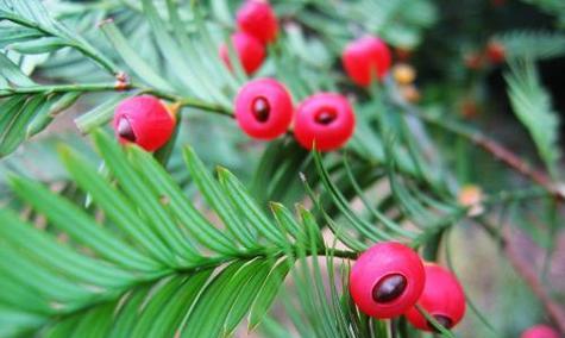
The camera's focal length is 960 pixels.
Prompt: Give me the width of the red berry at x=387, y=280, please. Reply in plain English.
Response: A grasp on the red berry at x=387, y=280 requires a jaw opening of about 0.010m.

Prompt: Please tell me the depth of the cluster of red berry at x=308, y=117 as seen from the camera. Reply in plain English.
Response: The cluster of red berry at x=308, y=117 sits 0.163m from the camera.

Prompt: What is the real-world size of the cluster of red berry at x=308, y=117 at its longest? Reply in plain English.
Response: From one end to the other, the cluster of red berry at x=308, y=117 is roughly 0.020m.

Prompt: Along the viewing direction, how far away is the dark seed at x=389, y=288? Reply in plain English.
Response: The camera is separated from the dark seed at x=389, y=288 by 0.132m.

